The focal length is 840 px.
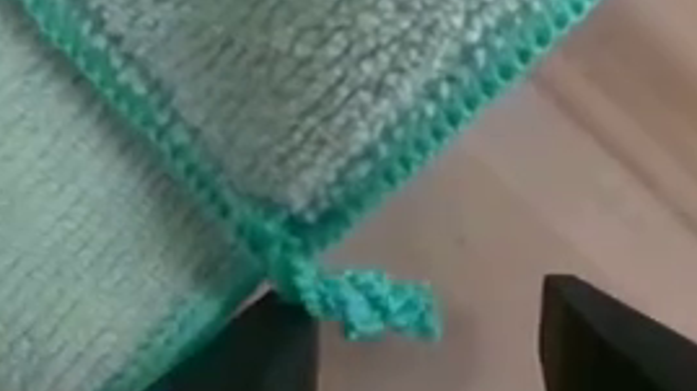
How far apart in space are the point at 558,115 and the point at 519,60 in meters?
0.028

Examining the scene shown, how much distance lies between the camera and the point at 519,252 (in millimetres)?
116

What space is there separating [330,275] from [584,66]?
4.3 cm

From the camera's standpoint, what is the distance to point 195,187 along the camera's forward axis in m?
0.093

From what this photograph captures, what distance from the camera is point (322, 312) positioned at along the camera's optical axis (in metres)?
0.100

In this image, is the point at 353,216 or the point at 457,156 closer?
the point at 353,216

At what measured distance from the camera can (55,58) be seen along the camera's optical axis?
0.090m

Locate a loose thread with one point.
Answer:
(351, 301)

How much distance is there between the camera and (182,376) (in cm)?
7.6

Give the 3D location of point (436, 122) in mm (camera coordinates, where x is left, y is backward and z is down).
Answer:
(-9, -88, -8)

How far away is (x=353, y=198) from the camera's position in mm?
91

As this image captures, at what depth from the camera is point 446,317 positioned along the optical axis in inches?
4.64

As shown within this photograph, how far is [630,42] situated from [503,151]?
0.072 ft

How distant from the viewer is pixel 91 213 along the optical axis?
3.68 inches

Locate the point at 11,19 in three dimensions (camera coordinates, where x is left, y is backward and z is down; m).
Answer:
(0.036, -0.089, -0.019)

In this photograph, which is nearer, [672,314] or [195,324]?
[195,324]
